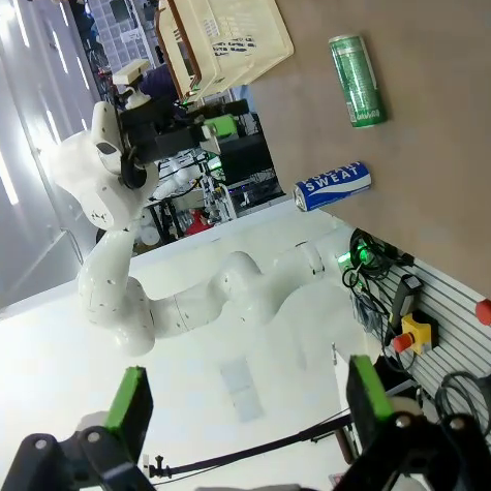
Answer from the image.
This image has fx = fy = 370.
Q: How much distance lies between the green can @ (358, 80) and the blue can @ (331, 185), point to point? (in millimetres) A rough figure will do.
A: Somewhere around 192mm.
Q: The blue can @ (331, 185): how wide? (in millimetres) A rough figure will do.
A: Looks like 51mm.
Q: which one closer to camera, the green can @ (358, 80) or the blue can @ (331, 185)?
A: The green can is nearer.
